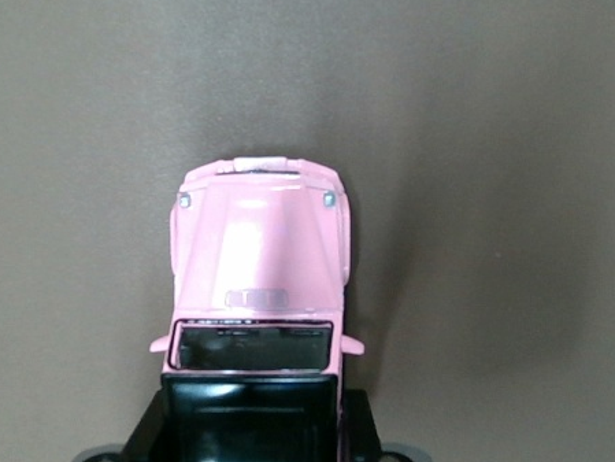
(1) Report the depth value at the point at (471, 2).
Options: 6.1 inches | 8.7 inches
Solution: 6.1 inches
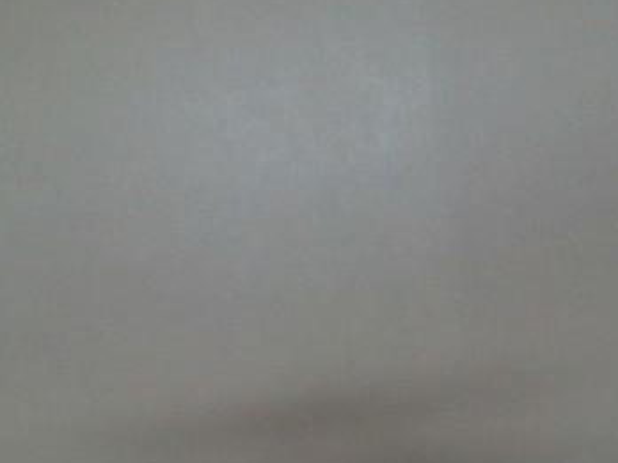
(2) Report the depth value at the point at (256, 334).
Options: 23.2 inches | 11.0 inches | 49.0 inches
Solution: 23.2 inches
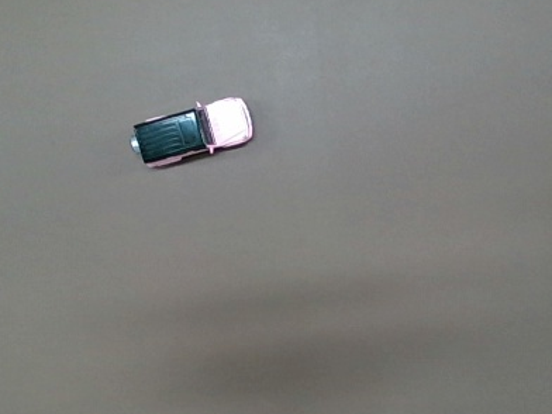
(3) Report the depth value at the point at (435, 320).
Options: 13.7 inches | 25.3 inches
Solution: 25.3 inches
